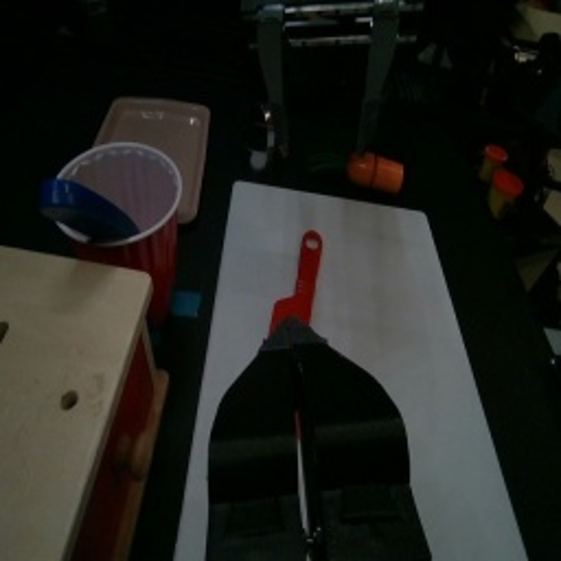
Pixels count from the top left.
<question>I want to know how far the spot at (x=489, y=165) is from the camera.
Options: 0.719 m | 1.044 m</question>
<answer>0.719 m</answer>
